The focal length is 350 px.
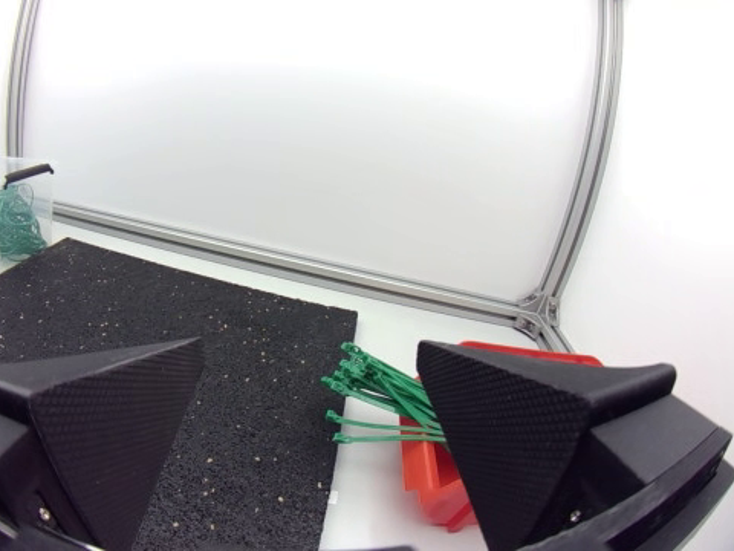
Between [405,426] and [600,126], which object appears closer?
[405,426]

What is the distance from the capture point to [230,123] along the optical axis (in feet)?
1.800

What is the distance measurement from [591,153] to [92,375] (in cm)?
70.0

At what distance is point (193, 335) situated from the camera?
39.6 centimetres

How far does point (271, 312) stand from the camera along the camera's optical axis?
48.8 cm

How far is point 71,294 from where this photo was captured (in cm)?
37.6

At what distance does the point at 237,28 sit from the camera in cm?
47.3

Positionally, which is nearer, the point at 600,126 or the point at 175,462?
the point at 175,462

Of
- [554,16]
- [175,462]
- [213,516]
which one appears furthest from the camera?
[554,16]

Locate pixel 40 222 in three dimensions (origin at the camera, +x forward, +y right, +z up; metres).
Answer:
(0.425, -0.597, 0.092)

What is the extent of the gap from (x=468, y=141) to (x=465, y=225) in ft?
0.497

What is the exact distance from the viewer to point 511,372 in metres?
0.071

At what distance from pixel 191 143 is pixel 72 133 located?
354 mm

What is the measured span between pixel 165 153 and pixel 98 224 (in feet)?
0.770

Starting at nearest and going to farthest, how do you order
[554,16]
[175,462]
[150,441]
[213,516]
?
1. [150,441]
2. [213,516]
3. [175,462]
4. [554,16]

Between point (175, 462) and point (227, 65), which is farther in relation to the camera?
point (227, 65)

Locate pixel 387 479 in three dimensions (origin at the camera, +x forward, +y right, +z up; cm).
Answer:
(29.9, 2.7, -19.9)

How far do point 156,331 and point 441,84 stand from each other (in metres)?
0.575

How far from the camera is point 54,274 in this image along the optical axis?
1.305 feet

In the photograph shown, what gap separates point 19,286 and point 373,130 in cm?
65.0

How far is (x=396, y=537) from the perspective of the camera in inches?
9.51

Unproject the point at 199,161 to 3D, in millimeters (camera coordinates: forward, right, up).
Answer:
(578, -312, 216)

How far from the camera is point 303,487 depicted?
0.850ft
